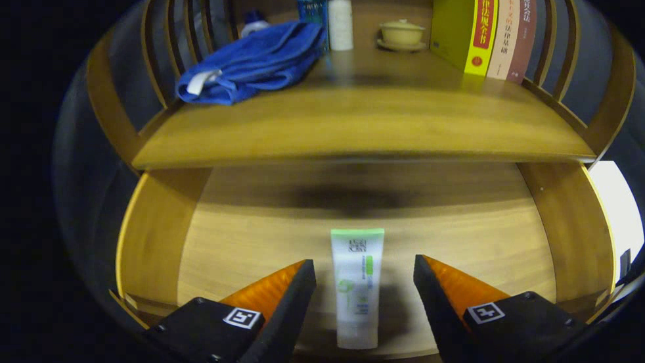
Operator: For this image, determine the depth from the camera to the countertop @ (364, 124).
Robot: 15.3 centimetres
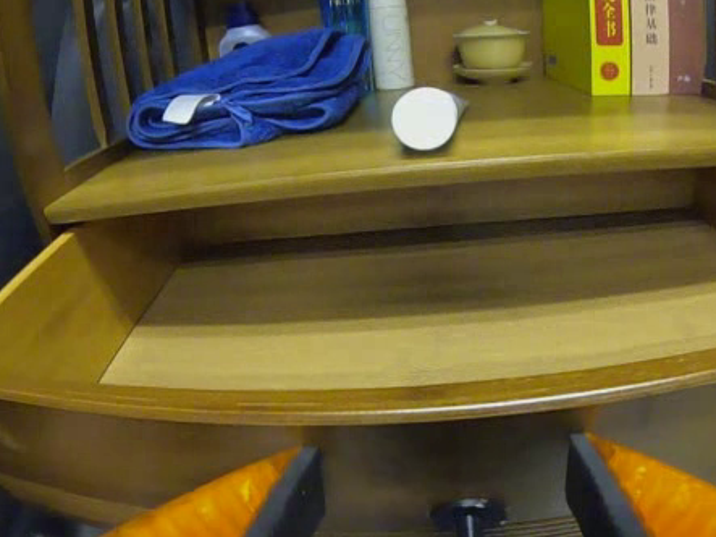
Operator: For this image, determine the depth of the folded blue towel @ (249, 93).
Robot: 36.2 centimetres
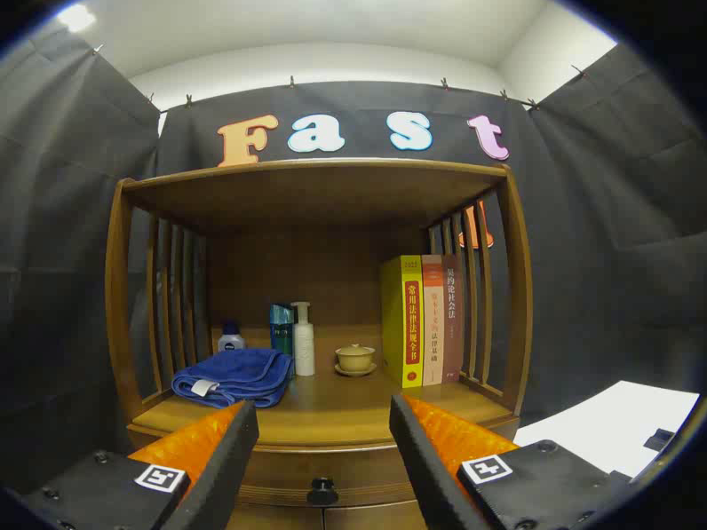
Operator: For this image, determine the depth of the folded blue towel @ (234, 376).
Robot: 38.9 centimetres
